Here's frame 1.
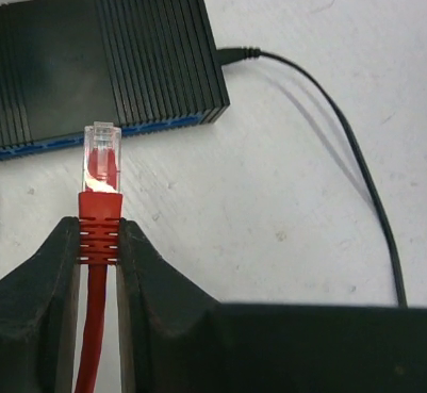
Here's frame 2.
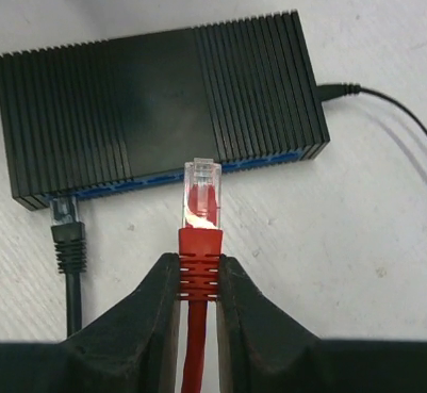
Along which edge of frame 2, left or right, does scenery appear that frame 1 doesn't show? left
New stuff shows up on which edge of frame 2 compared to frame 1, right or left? left
